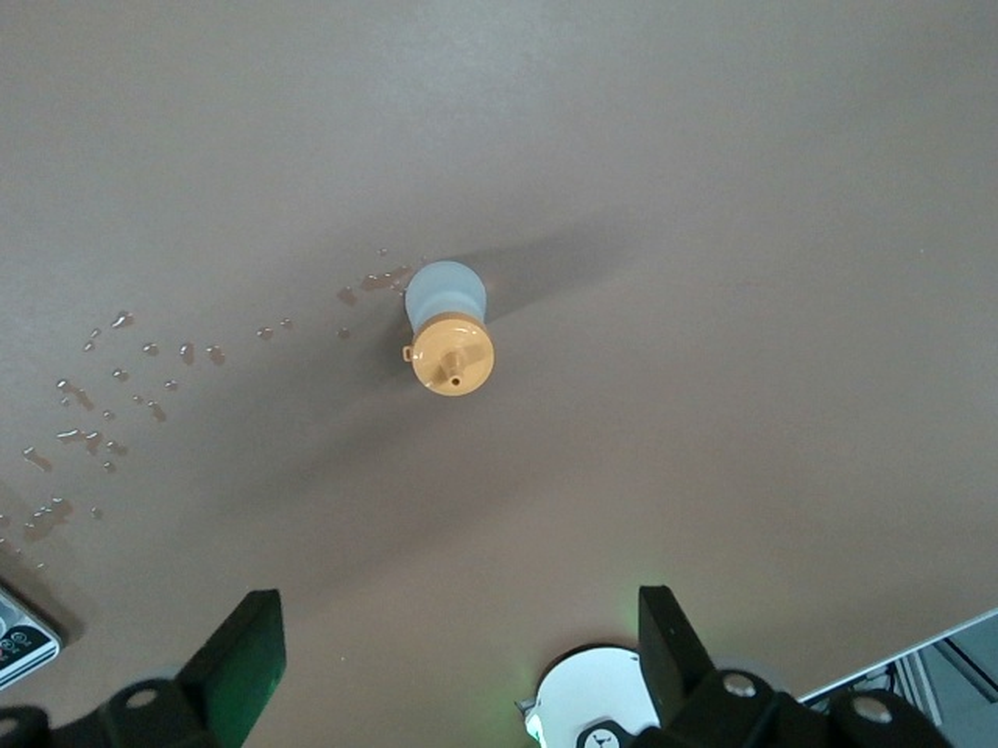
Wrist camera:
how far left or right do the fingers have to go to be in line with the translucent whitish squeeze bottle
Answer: 1.9 cm to the left.
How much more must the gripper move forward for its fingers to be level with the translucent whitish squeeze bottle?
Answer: About 23.2 cm.
